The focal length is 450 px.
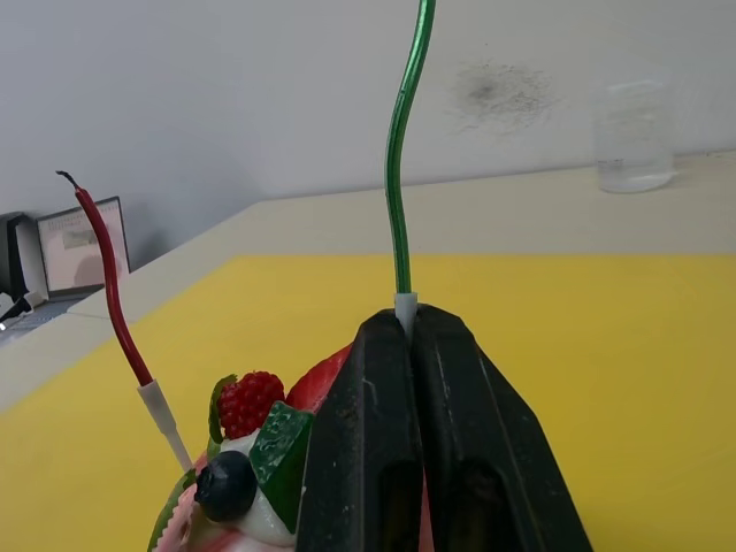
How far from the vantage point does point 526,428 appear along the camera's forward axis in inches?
2.51

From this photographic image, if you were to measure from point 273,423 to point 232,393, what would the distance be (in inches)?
0.74

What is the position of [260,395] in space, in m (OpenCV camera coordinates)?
(-0.029, 0.032, 0.118)

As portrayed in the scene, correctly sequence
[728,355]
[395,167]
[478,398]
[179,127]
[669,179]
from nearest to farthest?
[478,398]
[395,167]
[728,355]
[669,179]
[179,127]

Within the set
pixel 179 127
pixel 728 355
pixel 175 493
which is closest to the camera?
pixel 175 493

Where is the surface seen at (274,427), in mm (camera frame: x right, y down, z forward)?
(-22, 36, 104)

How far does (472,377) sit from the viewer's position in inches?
2.72

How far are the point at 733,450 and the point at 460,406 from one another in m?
0.16

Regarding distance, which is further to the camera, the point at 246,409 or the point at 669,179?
the point at 669,179

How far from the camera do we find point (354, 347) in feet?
0.27

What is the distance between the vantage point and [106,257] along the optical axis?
130mm

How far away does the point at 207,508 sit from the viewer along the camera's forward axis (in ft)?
0.33

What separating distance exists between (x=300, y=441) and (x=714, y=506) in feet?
0.46

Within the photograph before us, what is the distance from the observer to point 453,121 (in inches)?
23.41

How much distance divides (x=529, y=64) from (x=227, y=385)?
53.6 centimetres

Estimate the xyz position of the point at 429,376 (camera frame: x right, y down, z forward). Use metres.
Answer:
(0.010, 0.016, 0.072)

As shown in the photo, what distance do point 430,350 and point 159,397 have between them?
87 millimetres

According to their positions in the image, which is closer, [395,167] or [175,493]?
[395,167]

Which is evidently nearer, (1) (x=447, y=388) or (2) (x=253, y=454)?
(1) (x=447, y=388)

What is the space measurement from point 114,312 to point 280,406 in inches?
2.35

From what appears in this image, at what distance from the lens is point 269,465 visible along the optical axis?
0.10 meters

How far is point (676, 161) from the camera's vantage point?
0.47 metres

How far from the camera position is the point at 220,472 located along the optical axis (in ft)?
0.34
